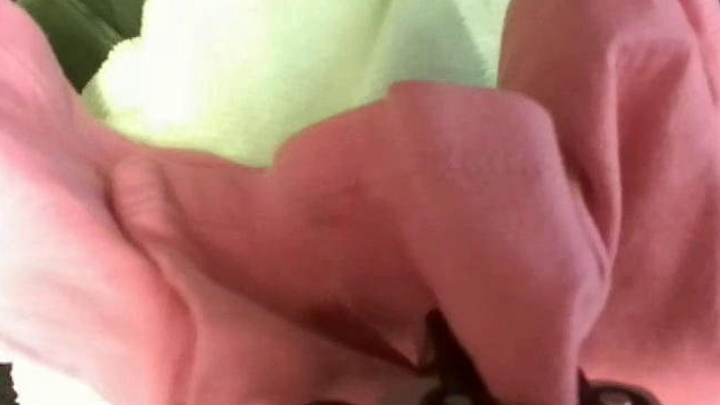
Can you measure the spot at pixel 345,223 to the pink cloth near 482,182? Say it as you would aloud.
One inch.
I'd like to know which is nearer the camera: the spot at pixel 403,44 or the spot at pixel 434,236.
The spot at pixel 434,236.
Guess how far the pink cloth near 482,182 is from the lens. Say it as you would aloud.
Six inches.
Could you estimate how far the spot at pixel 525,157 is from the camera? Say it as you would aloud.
Six inches.
